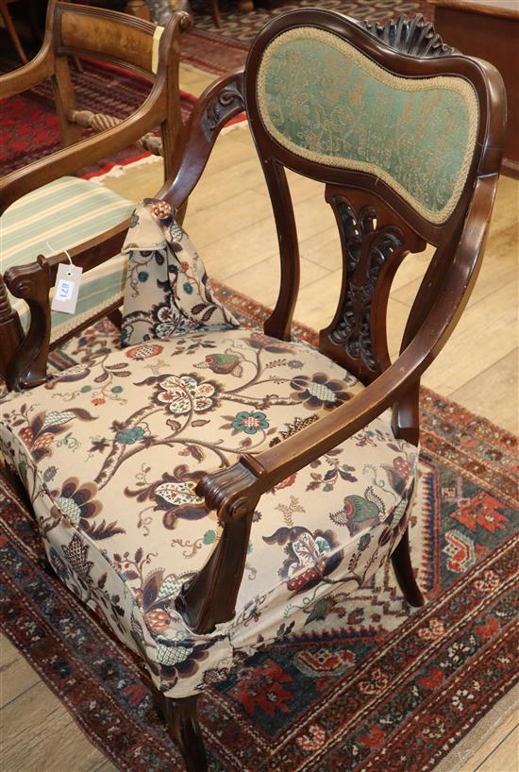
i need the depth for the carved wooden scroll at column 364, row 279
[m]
about 1.72 metres
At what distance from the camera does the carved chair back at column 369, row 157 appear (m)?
about 1.64 metres
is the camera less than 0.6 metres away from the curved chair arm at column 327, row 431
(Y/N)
N
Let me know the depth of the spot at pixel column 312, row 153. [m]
about 1.72 metres
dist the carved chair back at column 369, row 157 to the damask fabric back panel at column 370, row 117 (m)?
about 0.05 metres
